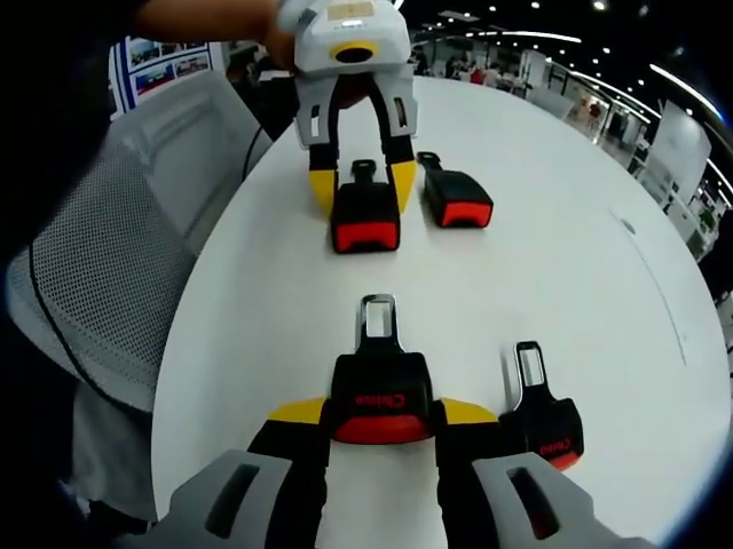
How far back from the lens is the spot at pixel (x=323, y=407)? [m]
0.090 m

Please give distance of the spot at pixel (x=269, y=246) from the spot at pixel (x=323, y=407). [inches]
6.1 in

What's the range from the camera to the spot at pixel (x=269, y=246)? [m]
0.199 m

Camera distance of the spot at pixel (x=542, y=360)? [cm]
12.2 cm

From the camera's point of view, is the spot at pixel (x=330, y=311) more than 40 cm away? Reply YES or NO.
NO

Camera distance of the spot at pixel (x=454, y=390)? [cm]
12.9 cm

